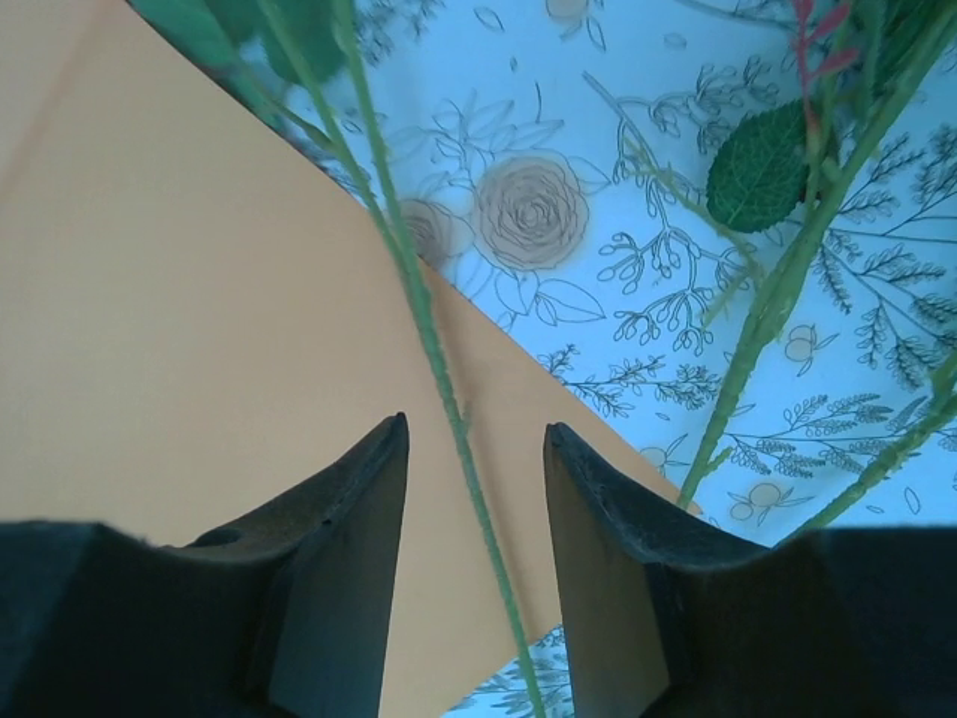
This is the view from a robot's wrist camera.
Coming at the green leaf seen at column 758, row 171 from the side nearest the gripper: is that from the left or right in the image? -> left
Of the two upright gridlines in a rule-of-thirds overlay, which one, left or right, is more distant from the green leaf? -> left
